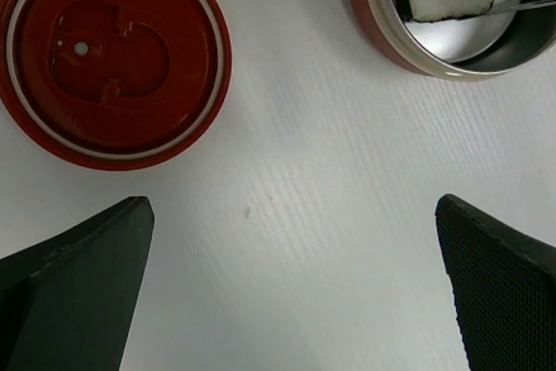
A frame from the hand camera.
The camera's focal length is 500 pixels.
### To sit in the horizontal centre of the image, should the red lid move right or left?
right

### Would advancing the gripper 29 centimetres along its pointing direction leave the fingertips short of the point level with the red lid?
no

